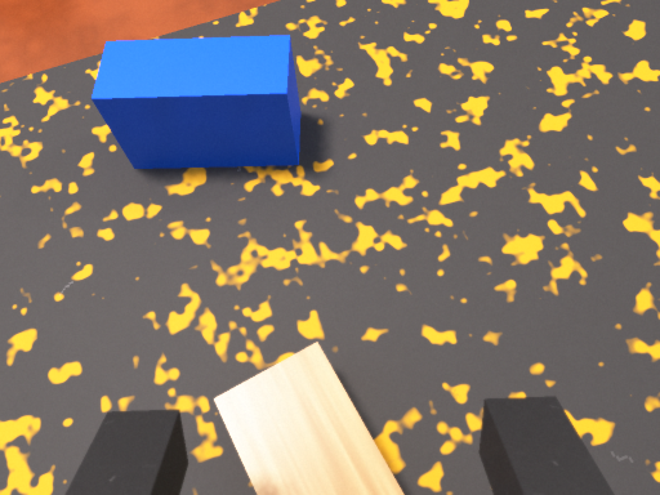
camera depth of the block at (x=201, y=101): 17.0 centimetres
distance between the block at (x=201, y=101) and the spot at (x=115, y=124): 3.2 centimetres
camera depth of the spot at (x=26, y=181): 20.2 centimetres
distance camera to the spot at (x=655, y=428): 15.4 centimetres
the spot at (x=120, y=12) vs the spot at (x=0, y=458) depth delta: 8.5 centimetres
